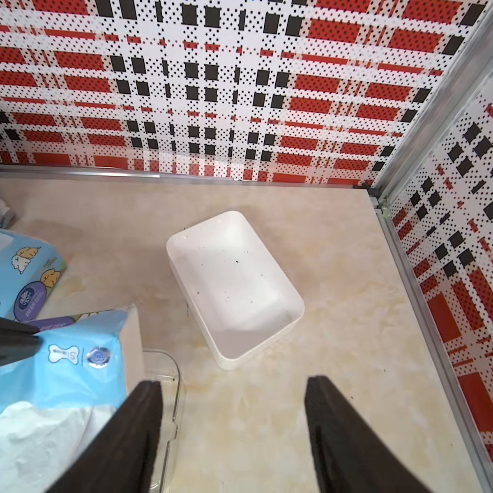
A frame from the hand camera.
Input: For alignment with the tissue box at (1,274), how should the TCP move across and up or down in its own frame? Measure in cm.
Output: left 28.9 cm, down 10.0 cm
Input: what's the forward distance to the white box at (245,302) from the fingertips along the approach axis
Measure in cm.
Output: 26.9 cm
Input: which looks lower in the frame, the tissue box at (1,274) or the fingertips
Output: the fingertips
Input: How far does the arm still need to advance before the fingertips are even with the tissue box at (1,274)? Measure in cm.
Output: 22.7 cm
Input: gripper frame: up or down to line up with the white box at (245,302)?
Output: down
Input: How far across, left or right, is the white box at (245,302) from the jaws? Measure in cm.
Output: right 2.0 cm
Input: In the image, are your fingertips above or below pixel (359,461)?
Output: above
